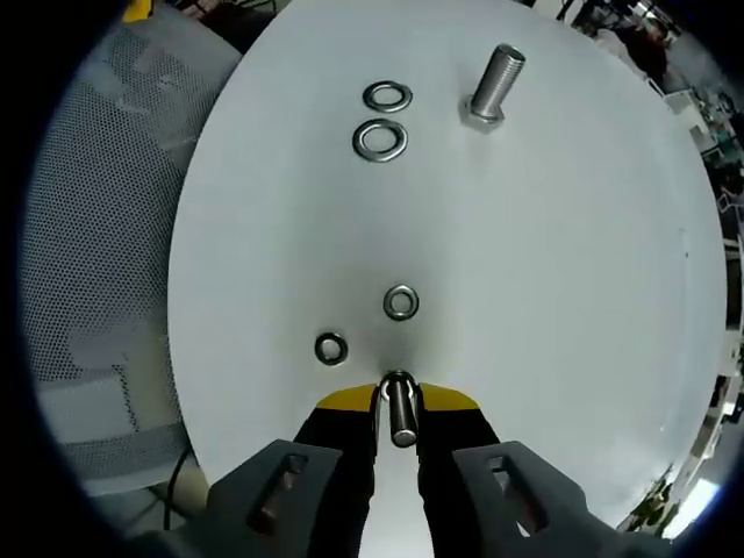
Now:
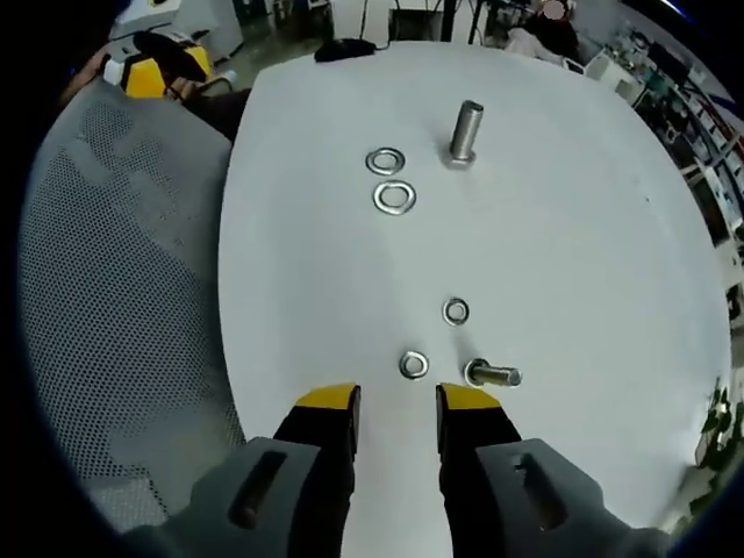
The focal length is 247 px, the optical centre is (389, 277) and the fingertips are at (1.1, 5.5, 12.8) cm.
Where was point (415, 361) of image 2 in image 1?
[332, 345]
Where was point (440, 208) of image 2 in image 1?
[430, 165]
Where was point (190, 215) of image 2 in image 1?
[182, 126]
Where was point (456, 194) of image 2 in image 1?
[457, 154]
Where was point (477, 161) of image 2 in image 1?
[503, 124]
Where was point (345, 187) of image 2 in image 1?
[329, 119]
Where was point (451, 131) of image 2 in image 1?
[478, 78]
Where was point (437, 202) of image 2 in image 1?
[430, 157]
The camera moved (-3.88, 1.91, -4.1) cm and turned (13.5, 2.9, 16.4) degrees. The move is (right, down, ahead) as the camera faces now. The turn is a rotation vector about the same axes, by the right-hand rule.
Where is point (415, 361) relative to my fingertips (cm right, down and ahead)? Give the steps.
Same point in image 1: (332, 345)
Lens distortion: small
With the camera's turn undone = (332, 345) rotated by (-13.5, -2.9, -16.4) degrees = (345, 431)
Shift in x = 345 - 415 = -70 px
Pixels from centre = 345 - 389 = -44 px
Depth = (focal length * move right - pixels from centre * move ahead) / shift = (247 * (-3.88) - (-44) * (-4.1)) / (-70) = (-958.36 - 180.4) / (-70) = -1138.76 / (-70) = 16.3 cm
Right of the camera ~ 1.8 cm
Down from the camera ~ 5.8 cm
From the fingertips = (right, down, depth) - fingertips = (1.8, 5.8, 16.3) - (1.1, 5.5, 12.8) = (0.7, 0.3, 3.5) cm
Would closing now pinch that exact spot? no
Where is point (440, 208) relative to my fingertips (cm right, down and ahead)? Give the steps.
Same point in image 1: (430, 165)
Lens distortion: small
With the camera's turn undone = (430, 165) rotated by (-13.5, -2.9, -16.4) degrees = (392, 225)
Shift in x = 392 - 440 = -48 px
Pixels from centre = 392 - 389 = 3 px
Depth = (focal length * move right - pixels from centre * move ahead) / shift = (247 * (-3.88) - 3 * (-4.1)) / (-48) = (-958.36 - (-12.3)) / (-48) = -946.06 / (-48) = 19.7 cm
Right of the camera ~ 4.2 cm
Down from the camera ~ -5.7 cm
From the fingertips = (right, down, depth) - fingertips = (4.2, -5.7, 19.7) - (1.1, 5.5, 12.8) = (3.1, -11.2, 6.9) cm
Would closing now pinch that exact spot? no
